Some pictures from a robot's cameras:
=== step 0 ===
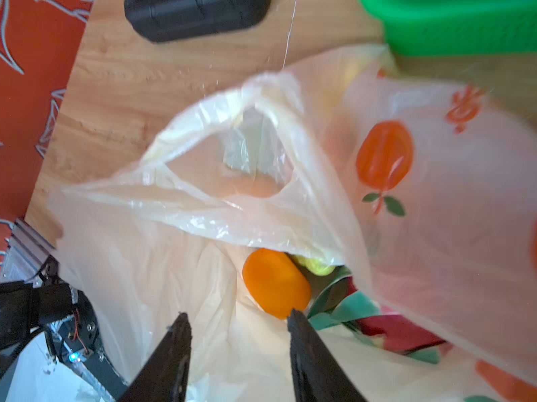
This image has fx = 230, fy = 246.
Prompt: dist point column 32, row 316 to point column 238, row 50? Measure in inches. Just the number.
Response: 19.9

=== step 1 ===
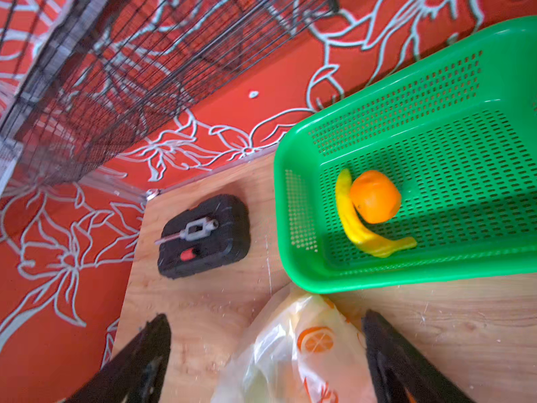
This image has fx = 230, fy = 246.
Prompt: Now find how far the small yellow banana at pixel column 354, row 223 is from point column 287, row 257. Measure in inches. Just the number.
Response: 4.5

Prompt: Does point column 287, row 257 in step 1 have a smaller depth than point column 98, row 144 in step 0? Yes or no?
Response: yes

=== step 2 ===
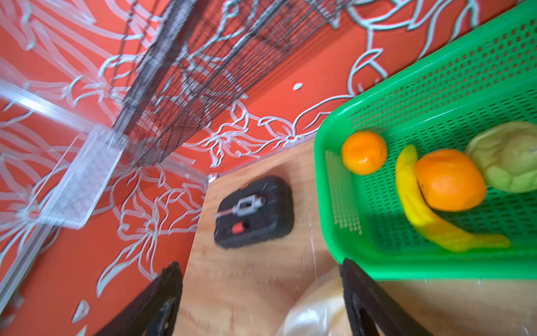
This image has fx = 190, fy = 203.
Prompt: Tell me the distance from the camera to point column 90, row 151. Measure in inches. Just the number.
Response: 20.7

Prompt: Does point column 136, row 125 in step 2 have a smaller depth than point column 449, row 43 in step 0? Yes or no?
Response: no

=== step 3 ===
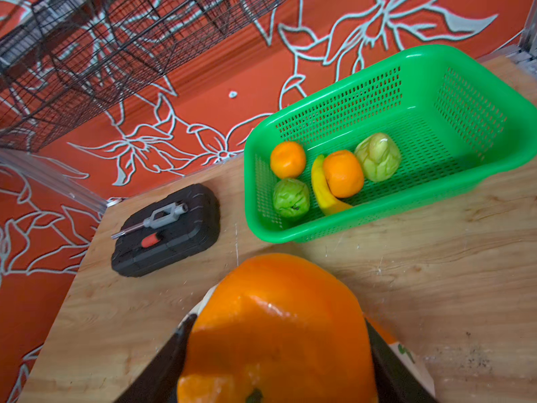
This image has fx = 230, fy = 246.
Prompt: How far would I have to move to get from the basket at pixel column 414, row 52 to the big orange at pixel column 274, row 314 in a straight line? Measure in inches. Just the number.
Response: 18.4

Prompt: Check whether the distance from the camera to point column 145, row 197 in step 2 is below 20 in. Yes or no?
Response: no

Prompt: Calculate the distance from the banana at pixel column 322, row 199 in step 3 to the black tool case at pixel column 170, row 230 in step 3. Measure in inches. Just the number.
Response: 12.4

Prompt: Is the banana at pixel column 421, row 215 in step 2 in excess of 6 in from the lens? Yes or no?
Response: yes

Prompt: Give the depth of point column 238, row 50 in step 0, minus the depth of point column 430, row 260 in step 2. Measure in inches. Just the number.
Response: 5.8

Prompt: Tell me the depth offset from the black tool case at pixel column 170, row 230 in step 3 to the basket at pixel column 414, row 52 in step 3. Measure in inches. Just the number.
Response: -4.2

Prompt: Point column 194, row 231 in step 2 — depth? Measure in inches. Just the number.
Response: 32.3

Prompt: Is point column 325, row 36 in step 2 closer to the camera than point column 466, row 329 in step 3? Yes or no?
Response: no

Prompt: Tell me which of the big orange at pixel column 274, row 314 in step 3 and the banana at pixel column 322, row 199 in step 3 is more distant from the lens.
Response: banana

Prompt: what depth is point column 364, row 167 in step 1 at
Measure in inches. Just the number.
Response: 15.8

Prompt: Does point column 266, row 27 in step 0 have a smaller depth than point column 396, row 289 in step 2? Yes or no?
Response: no

